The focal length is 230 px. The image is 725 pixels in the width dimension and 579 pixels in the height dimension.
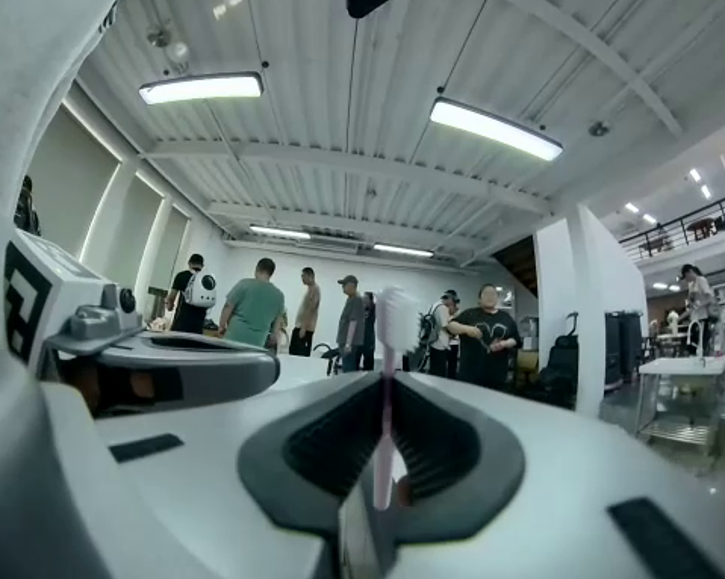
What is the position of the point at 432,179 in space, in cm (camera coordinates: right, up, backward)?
(81.3, 130.2, -241.7)

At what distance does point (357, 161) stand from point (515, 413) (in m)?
2.80

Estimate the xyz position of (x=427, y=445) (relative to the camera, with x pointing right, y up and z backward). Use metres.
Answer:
(0.024, -0.063, -0.081)

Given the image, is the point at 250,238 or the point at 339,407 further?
the point at 250,238

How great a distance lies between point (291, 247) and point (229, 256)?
1375mm

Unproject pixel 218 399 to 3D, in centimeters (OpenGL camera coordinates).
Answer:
(-8.5, -6.7, -12.2)

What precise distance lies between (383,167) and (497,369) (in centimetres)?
241.7

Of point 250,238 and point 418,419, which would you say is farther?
point 250,238

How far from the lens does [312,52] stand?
1.23 metres

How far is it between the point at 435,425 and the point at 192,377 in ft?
0.40

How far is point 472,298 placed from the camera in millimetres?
4081

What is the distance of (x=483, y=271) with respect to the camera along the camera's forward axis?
4143 mm

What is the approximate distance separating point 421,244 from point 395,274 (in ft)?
2.51

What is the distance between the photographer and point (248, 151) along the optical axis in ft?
7.70

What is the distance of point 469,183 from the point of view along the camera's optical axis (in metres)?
2.43

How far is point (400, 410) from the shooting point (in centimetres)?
10.2

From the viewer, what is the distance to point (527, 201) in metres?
2.41

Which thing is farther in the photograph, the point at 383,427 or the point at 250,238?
the point at 250,238

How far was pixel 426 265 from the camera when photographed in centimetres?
421.2

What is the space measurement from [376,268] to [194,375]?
4223 mm

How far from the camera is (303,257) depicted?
14.485ft
